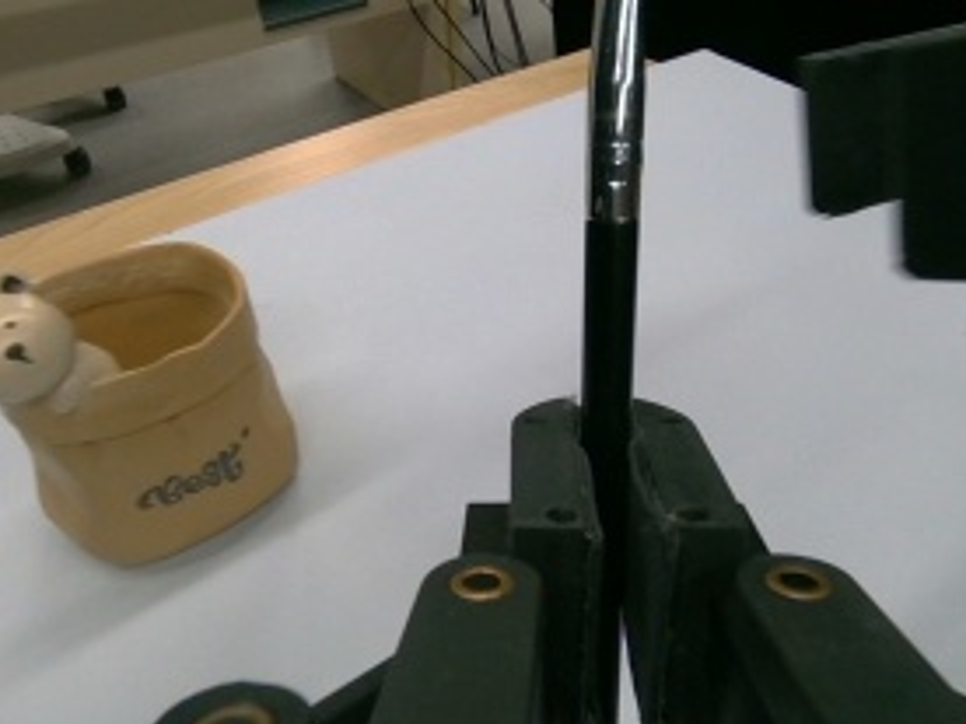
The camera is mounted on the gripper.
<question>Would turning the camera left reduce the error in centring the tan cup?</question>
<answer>yes</answer>
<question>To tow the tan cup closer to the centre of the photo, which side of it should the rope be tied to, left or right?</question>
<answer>right</answer>
